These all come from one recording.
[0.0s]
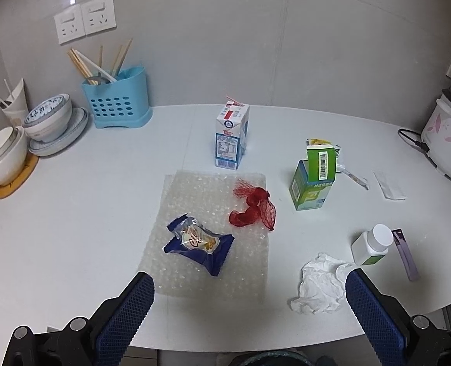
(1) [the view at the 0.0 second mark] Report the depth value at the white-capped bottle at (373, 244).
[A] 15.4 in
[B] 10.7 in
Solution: B
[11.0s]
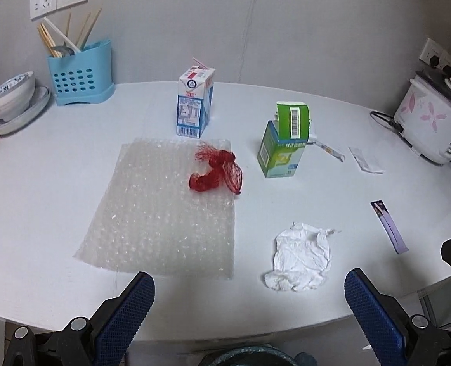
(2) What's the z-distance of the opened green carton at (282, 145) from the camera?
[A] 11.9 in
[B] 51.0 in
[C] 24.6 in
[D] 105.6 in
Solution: A
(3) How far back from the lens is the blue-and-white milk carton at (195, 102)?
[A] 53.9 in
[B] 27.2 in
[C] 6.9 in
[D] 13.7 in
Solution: D
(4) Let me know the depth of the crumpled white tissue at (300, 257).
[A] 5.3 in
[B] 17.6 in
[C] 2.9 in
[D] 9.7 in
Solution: D
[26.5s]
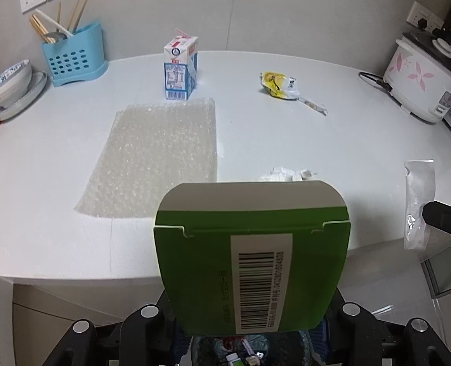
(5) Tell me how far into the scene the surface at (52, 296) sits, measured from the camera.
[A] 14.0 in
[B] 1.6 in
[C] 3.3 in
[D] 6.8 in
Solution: A
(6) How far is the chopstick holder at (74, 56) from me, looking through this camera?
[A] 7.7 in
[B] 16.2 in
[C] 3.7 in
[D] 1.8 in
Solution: B
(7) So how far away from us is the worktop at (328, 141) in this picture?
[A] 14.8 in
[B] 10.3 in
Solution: A
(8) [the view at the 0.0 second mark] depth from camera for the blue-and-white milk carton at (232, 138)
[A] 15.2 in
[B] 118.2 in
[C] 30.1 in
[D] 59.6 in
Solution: A
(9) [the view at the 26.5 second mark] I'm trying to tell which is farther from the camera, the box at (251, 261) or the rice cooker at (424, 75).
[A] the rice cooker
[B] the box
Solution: A
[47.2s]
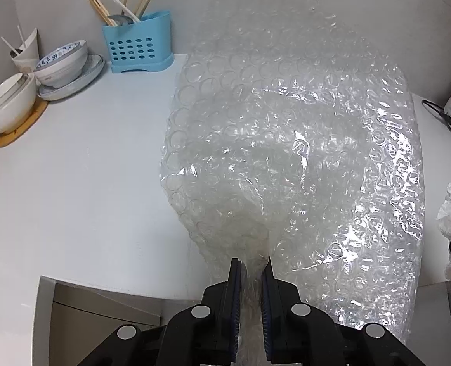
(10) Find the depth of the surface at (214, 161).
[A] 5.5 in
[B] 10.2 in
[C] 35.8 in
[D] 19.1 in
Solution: A
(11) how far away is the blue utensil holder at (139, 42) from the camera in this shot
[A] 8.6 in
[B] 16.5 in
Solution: B
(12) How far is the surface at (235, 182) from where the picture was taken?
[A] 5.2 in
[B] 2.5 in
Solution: A
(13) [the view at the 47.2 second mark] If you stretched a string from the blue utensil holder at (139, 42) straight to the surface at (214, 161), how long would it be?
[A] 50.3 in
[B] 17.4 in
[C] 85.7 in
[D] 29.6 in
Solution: B
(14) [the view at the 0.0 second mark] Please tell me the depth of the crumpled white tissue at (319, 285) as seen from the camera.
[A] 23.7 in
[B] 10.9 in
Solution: B
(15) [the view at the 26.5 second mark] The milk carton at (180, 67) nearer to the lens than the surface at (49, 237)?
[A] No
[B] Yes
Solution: A
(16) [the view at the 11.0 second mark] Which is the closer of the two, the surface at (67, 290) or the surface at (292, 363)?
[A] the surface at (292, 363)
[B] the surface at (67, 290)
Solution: B
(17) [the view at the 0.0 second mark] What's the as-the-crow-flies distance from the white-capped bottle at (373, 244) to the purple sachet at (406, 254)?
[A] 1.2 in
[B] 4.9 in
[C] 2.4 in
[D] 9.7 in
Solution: B
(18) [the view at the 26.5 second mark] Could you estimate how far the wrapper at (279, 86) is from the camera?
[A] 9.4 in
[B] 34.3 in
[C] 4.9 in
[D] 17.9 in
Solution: D
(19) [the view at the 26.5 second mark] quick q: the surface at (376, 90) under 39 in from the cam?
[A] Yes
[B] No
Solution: A
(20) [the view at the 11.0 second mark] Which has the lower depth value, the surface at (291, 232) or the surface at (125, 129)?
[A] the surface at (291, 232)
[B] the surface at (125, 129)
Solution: A
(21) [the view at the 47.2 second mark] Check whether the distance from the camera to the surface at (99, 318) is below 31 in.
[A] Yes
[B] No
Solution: A
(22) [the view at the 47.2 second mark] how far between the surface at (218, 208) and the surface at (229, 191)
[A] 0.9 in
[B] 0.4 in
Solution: B
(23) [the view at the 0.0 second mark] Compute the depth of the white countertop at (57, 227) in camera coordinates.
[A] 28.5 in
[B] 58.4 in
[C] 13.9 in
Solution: C
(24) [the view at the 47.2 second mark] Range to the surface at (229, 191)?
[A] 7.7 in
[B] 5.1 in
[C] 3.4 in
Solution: B
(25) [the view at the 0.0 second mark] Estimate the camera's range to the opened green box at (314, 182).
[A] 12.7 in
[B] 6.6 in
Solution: A
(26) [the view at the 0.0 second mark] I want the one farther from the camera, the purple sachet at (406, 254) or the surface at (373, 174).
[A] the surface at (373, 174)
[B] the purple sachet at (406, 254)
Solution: A
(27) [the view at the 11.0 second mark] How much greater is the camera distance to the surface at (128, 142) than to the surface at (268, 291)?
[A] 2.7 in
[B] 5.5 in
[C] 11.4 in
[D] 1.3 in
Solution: B
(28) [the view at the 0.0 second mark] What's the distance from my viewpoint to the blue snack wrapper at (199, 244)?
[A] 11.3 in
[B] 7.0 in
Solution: A
